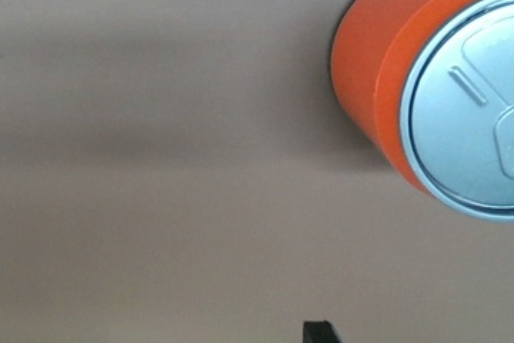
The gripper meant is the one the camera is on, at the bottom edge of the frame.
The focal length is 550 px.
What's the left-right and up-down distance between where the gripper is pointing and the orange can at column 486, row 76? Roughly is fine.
Right: 9in and up: 3in.
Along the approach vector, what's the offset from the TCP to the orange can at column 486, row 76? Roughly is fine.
8in.
